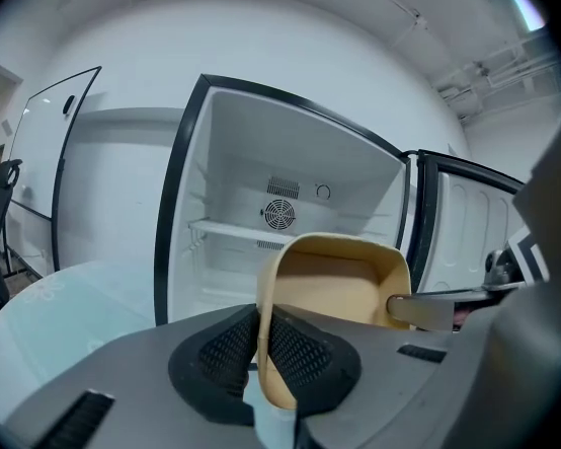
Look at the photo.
**Checking: how far is the point at (358, 165) from the shelf at (229, 233)? In metres, please.**
The distance of the point at (358, 165) from the shelf at (229, 233) is about 0.301 metres.

**Depth ordering question: the point at (253, 321) in front of the shelf at (229, 233) relative to the camera? (yes/no)**
Yes.

**Estimate the camera's range to the point at (246, 289). In metres, please.**
The point at (246, 289) has a depth from the camera of 0.412 metres.

